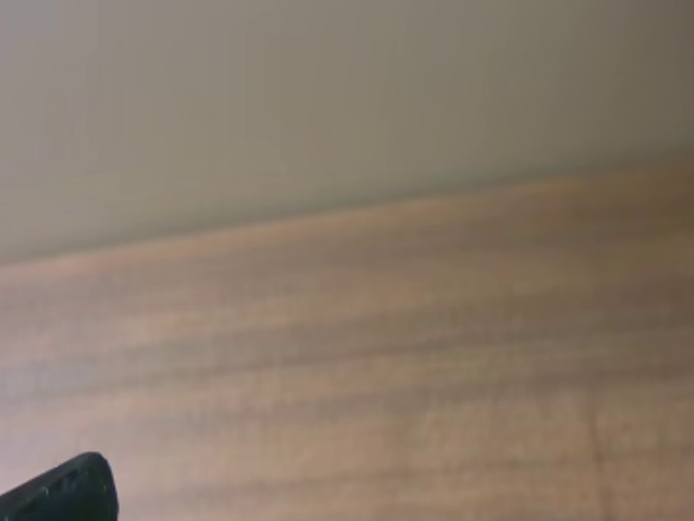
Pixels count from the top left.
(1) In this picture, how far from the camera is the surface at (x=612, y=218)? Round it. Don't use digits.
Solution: twenty inches
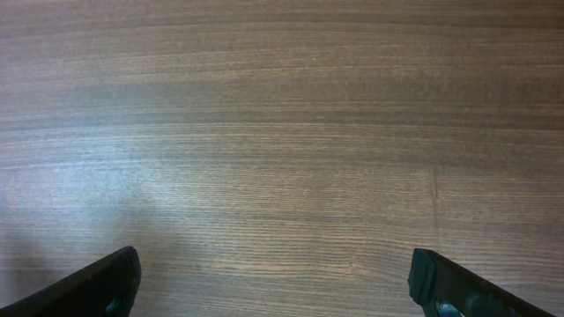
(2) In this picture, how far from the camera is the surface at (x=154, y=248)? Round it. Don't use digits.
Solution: eleven inches
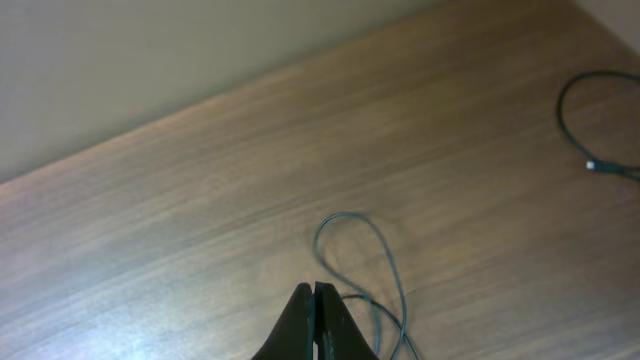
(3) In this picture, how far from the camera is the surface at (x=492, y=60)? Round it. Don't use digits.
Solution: nineteen inches
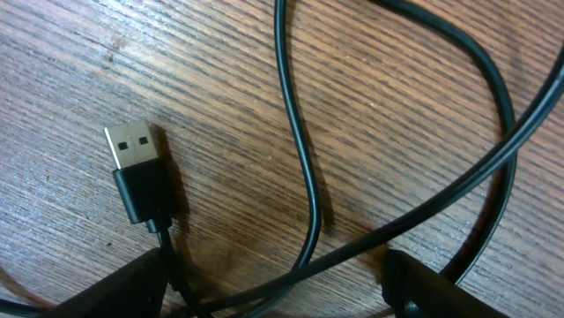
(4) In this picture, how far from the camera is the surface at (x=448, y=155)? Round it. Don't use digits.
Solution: four inches
